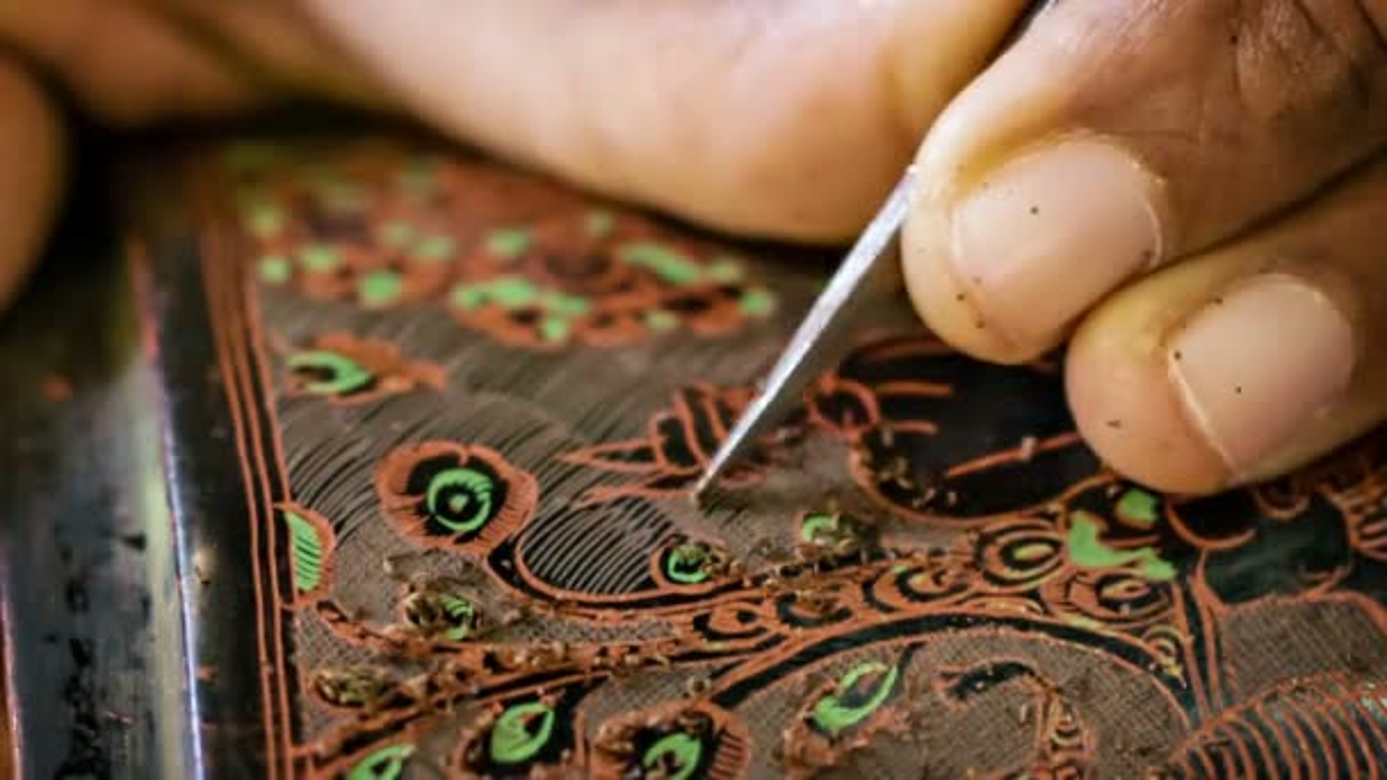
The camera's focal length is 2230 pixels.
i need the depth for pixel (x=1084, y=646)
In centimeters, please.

The depth is 11.9 centimeters.

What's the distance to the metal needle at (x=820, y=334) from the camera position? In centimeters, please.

It's roughly 12.7 centimeters from the lens.

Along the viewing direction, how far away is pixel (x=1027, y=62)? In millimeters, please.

Estimated at 123 millimeters.

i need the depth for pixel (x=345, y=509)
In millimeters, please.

It's about 124 millimeters away.

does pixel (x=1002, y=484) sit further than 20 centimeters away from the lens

no

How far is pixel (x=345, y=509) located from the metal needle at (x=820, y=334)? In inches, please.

Somewhere around 1.1 inches.

